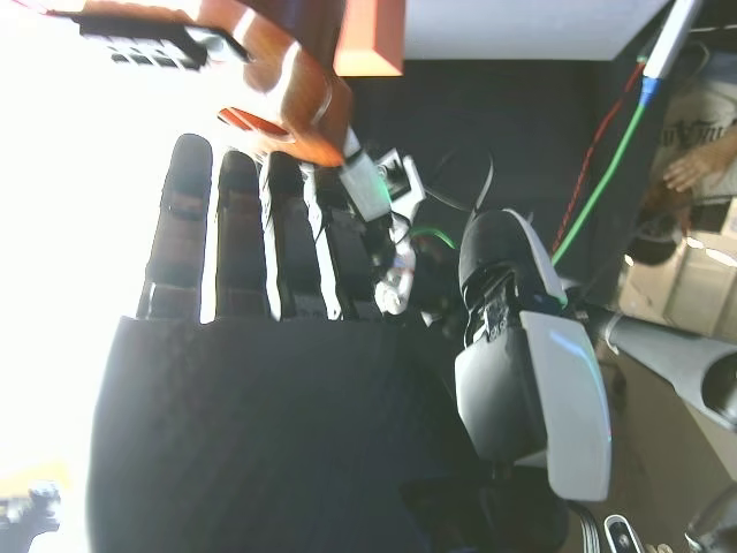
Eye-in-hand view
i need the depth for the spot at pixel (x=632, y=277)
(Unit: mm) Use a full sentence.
The spot at pixel (x=632, y=277) lies at roughly 2733 millimeters from the camera.

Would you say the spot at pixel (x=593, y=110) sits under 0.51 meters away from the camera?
no

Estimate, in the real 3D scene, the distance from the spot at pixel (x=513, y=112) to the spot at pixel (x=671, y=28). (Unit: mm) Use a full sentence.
The spot at pixel (x=513, y=112) and the spot at pixel (x=671, y=28) sit about 376 millimeters from each other.

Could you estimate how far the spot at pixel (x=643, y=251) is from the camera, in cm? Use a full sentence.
Looking through the camera, the spot at pixel (x=643, y=251) is about 102.7 centimeters away.

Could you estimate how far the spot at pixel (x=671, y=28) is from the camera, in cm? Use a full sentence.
Measured from the camera, the spot at pixel (x=671, y=28) is 30.6 centimeters away.

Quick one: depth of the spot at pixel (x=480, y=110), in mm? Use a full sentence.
The camera sees the spot at pixel (x=480, y=110) at a depth of 665 millimeters.

